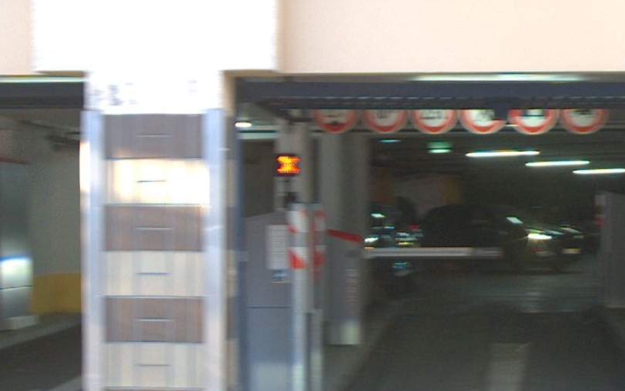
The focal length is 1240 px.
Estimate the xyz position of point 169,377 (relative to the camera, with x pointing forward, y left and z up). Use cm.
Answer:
(717, 81, -100)

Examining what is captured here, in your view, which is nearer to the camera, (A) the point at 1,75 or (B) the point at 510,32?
(B) the point at 510,32

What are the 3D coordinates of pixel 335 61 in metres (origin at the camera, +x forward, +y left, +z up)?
(7.27, -0.14, 0.74)

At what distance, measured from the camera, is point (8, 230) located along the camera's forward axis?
47.9 ft

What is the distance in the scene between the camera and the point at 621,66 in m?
7.03

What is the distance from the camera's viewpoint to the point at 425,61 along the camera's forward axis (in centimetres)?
720

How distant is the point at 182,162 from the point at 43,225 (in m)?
9.55

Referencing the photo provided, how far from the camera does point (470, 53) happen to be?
23.5 feet

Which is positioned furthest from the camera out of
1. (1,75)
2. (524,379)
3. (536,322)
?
(536,322)

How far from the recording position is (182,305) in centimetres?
719

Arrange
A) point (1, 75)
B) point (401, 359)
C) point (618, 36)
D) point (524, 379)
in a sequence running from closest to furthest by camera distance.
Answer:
1. point (618, 36)
2. point (1, 75)
3. point (524, 379)
4. point (401, 359)

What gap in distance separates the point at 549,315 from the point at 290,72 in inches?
370

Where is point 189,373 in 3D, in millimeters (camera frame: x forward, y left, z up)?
(7161, 699, -971)

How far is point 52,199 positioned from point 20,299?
6.90 ft

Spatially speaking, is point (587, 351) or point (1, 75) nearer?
point (1, 75)

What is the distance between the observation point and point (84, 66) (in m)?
7.27

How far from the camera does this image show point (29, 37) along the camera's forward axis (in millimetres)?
7495

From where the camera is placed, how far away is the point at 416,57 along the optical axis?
7197mm

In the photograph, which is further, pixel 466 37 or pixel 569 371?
pixel 569 371

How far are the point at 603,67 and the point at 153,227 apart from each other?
2.73 meters

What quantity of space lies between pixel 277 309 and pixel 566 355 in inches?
180

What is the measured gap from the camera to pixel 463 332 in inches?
557

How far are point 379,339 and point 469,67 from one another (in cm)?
676
